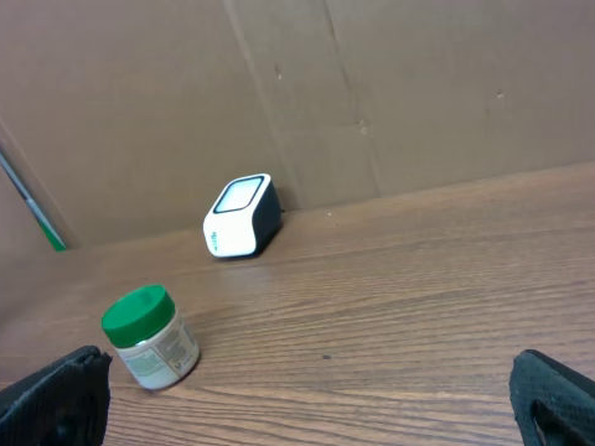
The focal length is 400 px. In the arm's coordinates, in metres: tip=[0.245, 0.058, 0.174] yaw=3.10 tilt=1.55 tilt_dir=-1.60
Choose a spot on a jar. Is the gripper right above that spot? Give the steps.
Jar: at (143, 326)
Spot straight below the gripper: below the picture
Gap right in the picture ≈ -0.208 m
Gap up in the picture ≈ 0.215 m
Picture right, in the arm's axes = (cos(yaw), sin(yaw)) = (cos(3.10), sin(3.10)) = (-0.999, 0.042)
Picture up, in the arm's axes = (-sin(yaw), cos(yaw)) = (-0.042, -0.999)
Move = gap right × picture right + gap up × picture up = -0.208 × (-0.999, 0.042) + 0.215 × (-0.042, -0.999) = (0.199, -0.224) m
New position = tip + move = (0.245, 0.058) + (0.199, -0.224) = (0.444, -0.166) m
Distance to move = √(0.199² + (-0.224)²) = 0.300 m
Lined up (within 0.02 m)? 0.300 ≥ 0.02, so no
